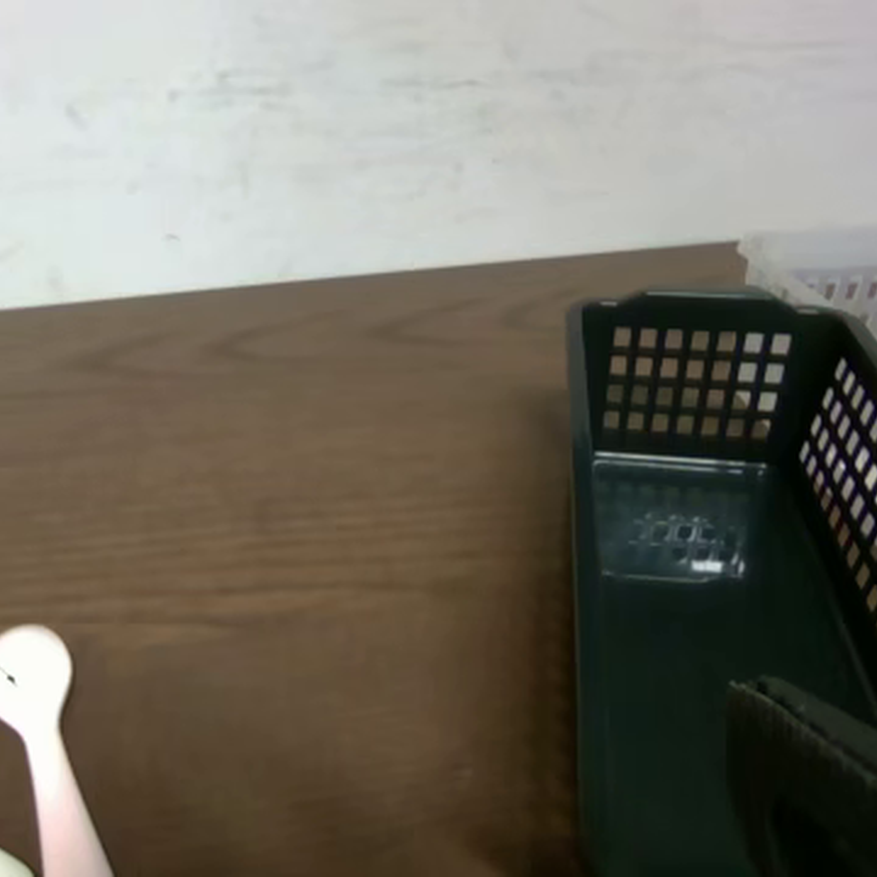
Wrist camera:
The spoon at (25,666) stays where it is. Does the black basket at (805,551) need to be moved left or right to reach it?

Left

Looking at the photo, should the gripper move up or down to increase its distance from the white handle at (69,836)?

Up

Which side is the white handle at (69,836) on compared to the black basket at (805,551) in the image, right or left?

Left

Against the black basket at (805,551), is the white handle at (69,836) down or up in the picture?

Down

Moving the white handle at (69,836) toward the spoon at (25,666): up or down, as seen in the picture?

Up

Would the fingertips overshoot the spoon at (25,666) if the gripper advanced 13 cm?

No

